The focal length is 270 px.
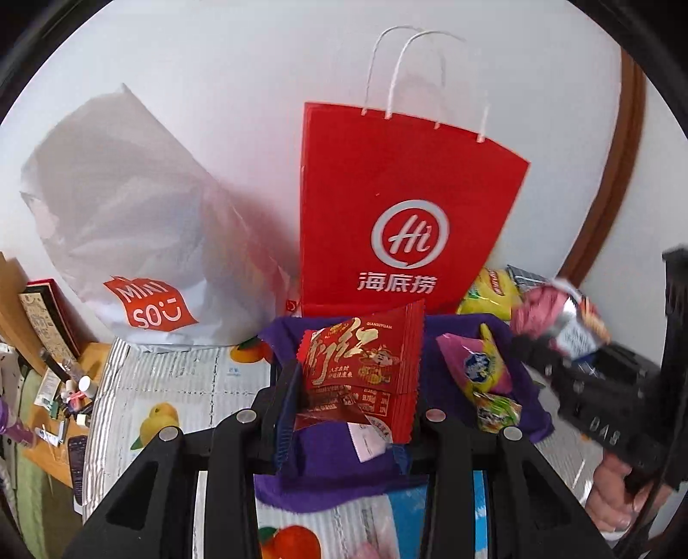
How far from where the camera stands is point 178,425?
23.0 centimetres

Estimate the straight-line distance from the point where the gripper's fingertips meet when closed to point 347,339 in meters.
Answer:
0.035

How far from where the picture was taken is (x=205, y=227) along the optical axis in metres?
0.198

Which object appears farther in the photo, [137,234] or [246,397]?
[246,397]

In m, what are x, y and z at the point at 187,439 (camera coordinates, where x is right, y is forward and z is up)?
(-0.049, 0.066, -0.046)

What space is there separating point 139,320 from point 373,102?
376 mm

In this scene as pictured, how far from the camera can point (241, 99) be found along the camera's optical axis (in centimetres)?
23.3

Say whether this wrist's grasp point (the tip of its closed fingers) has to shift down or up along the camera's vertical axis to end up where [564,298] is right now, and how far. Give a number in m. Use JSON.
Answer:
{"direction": "up", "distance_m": 0.035}

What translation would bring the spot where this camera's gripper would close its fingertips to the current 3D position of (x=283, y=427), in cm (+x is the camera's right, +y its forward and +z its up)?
(-1.8, -5.3, -0.7)

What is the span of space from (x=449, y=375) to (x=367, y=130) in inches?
11.76

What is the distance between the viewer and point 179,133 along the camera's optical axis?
241 mm

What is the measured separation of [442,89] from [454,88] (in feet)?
0.067

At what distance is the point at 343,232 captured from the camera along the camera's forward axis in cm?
25.2

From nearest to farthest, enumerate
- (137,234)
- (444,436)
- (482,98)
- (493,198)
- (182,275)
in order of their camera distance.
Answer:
(444,436) → (137,234) → (182,275) → (493,198) → (482,98)

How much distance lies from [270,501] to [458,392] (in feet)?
0.829

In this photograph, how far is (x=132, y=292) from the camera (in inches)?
8.34

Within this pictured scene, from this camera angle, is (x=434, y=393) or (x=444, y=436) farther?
(x=434, y=393)

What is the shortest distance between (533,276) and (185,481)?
0.662m

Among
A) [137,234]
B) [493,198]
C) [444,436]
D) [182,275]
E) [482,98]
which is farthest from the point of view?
[482,98]

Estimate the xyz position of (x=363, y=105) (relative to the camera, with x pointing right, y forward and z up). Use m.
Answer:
(0.030, 0.261, 0.237)

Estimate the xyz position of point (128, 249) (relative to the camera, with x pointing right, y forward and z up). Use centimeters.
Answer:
(-16.3, 15.4, 3.8)

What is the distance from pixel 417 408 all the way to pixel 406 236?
0.209 m

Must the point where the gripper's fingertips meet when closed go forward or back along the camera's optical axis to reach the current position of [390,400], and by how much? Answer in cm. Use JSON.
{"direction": "back", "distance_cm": 5.2}

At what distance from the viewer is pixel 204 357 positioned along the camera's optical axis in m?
0.299

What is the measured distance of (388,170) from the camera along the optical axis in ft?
0.682

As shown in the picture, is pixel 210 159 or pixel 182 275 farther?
pixel 210 159

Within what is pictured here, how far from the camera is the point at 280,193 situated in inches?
12.94
